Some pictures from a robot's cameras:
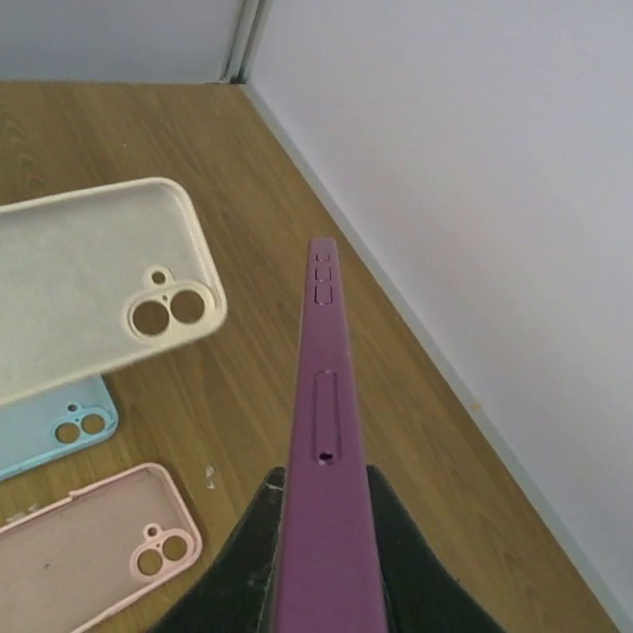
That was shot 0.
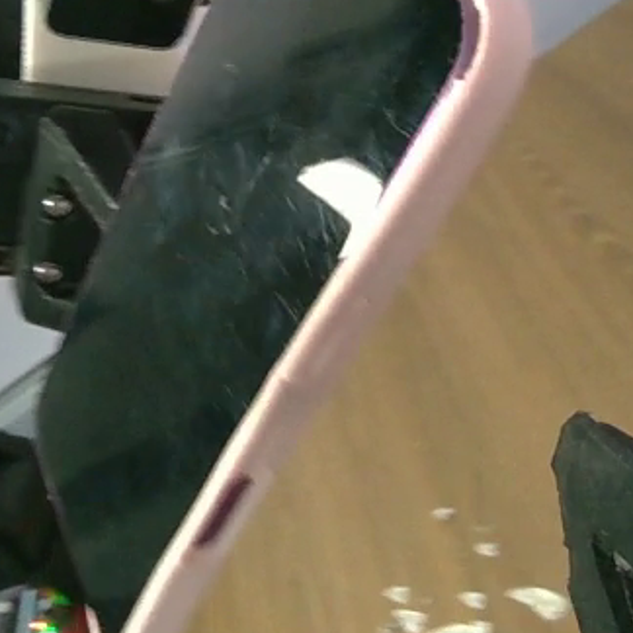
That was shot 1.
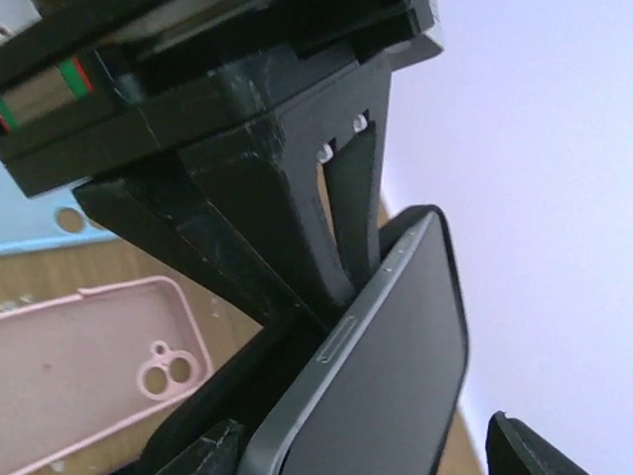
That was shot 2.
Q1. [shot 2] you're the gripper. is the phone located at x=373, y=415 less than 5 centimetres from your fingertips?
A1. yes

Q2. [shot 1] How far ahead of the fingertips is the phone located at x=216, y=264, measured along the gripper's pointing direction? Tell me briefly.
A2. 5.0 centimetres.

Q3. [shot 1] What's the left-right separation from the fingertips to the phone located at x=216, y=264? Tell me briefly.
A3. 0.4 centimetres to the left, approximately.

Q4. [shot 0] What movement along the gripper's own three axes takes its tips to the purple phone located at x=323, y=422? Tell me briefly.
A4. 0.0 centimetres to the left, 2.0 centimetres up and 0.4 centimetres back, relative to the hand.

